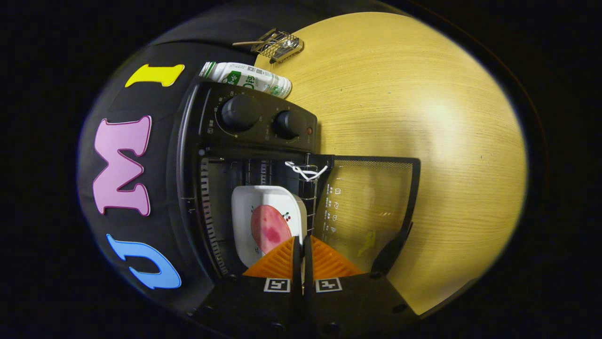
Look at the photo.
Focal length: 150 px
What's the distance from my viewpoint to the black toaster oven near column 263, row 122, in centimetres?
That's 14.5 centimetres.
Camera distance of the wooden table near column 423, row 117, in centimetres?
Somewhere near 13.9 centimetres.
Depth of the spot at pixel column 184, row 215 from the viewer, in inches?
3.8 inches.
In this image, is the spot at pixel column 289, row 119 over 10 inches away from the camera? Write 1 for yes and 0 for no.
0
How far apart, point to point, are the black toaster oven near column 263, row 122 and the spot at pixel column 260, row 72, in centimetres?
I get 17.8 centimetres.
